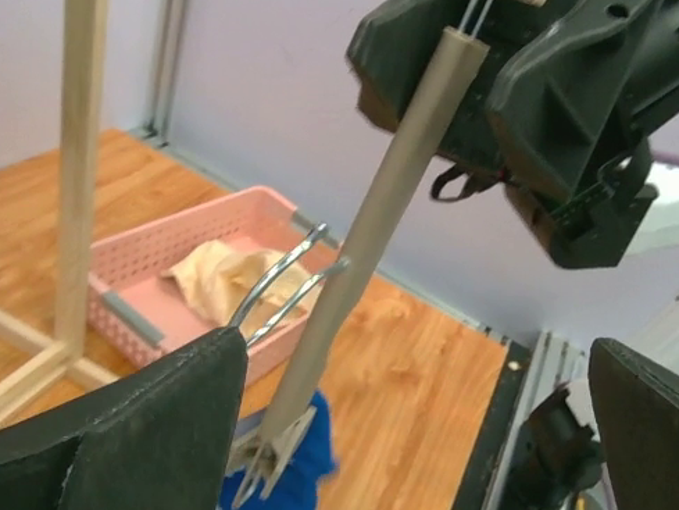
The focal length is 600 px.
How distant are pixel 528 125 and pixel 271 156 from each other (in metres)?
0.855

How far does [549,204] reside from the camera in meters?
0.330

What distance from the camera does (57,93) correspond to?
2.805 feet

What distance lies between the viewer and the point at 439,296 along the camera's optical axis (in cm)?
98.4

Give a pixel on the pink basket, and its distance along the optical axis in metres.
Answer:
(152, 284), 0.751 metres

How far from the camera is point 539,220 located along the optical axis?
0.346 m

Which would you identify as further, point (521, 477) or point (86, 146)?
point (521, 477)

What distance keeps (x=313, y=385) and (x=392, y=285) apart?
0.636 metres

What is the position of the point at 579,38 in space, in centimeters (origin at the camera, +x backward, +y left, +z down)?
(-18.6, -7.8, -7.0)

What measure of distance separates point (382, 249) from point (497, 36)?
95 millimetres

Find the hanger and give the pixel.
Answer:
(374, 221)

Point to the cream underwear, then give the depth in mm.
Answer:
[213,278], 723 mm

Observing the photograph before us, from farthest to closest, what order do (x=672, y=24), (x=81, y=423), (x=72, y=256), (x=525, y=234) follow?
(x=525, y=234) → (x=72, y=256) → (x=672, y=24) → (x=81, y=423)

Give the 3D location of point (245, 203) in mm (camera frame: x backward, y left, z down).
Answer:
(-831, 124, -69)

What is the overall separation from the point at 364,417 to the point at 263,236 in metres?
0.308

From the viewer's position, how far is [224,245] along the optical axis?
773 millimetres

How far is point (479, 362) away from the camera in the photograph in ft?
2.701

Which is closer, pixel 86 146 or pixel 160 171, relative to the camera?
pixel 86 146

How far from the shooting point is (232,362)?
14.1cm

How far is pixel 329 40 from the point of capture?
87.5 cm
